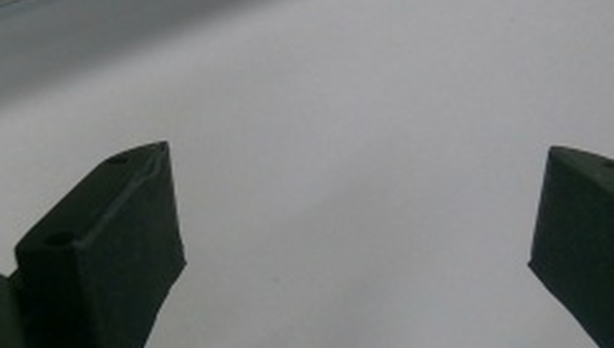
What distance is the point at <274, 56> from the camera at? Round it. Don't use digits. Answer: Twenty-two centimetres.
What distance is the point at <595, 167> from the camera at? Round it. Don't use digits. Answer: Nine centimetres.
What distance is the point at <266, 205> from the camera at? Round it. Don't use digits. Answer: Nineteen centimetres.
What distance is the point at <193, 64> from the camera at? Round it. Don't use digits. Answer: Twenty-two centimetres.
What distance is the point at <579, 34> from the camera at? Round it. Don't use digits. Answer: Twenty-five centimetres.
What distance is the point at <132, 145> from the camera at? Round it. Don't use digits. Answer: Twenty centimetres.
